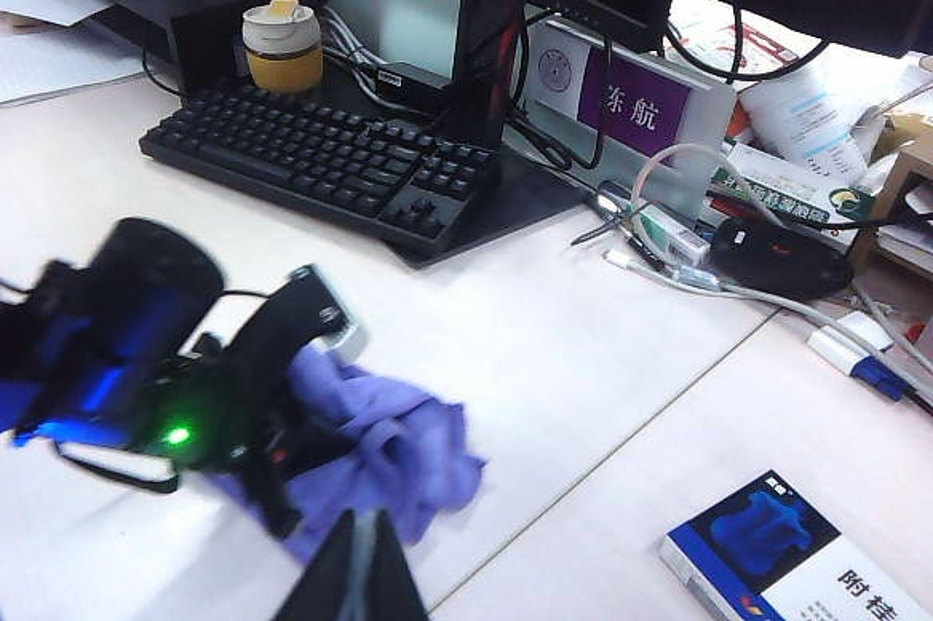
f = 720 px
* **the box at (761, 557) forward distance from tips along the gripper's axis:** 21 centimetres
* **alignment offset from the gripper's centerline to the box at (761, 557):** right 20 centimetres, then down 31 centimetres
